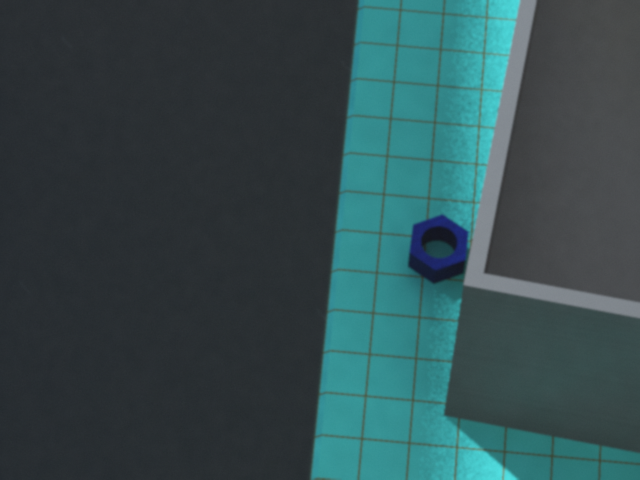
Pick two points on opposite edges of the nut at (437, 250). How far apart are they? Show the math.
Physical size ~ 2.0 cm
Endpoints: (433, 283), (442, 214)
Apparent size = sqrt((442 - 433)**2 + (283 - 214)**2) = 70 px
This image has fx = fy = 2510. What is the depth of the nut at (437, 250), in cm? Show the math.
Distance from the camera = focal length * physical size / apparent size = 2510 * 2.0 / 70 = 71.7 cm
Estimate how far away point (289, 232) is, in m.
1.67
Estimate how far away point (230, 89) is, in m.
1.72
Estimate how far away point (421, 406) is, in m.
0.70
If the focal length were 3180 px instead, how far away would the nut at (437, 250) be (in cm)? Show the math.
Distance from the camera = focal length * physical size / apparent size = 3180 * 2.0 / 70 = 90.9 cm
